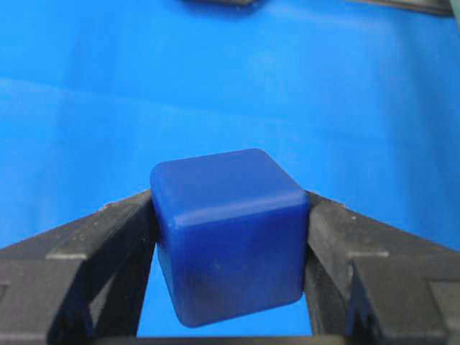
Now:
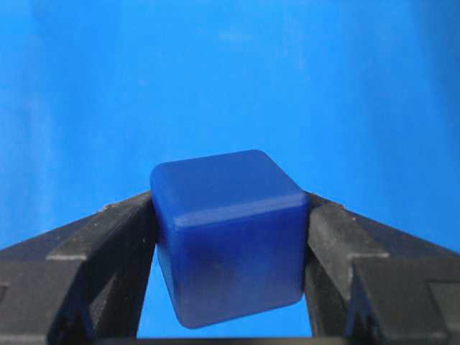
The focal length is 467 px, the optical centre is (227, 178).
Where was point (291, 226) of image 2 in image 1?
on the gripper
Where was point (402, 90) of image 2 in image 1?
hidden
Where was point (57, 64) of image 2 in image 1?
[66, 172]
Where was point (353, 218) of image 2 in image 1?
on the gripper
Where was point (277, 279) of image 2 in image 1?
moved
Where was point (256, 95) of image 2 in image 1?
hidden
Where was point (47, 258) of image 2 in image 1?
on the gripper
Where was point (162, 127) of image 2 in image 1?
hidden
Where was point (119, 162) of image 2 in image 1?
hidden
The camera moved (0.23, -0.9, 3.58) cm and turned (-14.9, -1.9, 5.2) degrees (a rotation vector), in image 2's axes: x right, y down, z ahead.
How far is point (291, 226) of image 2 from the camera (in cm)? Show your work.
Match in image 1: it moves with the camera, so can't triangulate
Depth by eye ≈ 12.4 cm
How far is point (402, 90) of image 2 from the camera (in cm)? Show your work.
Match in image 1: hidden, so can't triangulate
Depth by eye ≈ 44.9 cm
